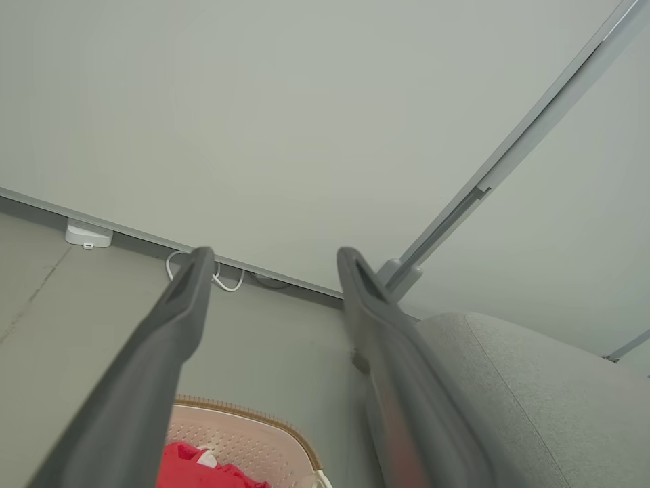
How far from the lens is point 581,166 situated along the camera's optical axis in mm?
817

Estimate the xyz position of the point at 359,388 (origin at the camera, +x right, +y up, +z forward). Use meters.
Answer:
(0.083, -0.345, 0.811)

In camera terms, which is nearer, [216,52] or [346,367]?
[216,52]

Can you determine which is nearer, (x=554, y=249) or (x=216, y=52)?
(x=216, y=52)

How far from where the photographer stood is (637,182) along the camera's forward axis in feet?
2.887

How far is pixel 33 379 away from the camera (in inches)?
17.75

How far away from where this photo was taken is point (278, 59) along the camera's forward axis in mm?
549

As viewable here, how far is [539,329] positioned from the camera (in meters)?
1.232

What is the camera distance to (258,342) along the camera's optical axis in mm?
748

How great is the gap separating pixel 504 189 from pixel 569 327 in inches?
29.82

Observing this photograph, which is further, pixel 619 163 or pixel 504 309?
pixel 504 309

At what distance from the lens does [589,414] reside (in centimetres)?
50.2

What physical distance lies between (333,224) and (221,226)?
26.1 centimetres

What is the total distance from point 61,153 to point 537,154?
993mm

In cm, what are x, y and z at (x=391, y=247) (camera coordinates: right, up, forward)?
(16.8, -0.7, 86.6)

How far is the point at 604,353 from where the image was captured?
1.438 meters

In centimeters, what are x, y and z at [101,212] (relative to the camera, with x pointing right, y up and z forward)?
(-47.1, 6.6, 64.5)

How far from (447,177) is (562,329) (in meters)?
0.878

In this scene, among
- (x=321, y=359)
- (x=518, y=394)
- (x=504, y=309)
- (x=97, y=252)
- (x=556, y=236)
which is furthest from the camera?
(x=504, y=309)

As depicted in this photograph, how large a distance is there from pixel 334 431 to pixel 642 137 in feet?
3.134

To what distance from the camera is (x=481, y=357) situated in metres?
0.548

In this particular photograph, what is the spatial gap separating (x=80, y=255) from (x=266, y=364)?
469 millimetres

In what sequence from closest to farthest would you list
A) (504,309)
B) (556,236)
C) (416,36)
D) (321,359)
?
(416,36) < (321,359) < (556,236) < (504,309)
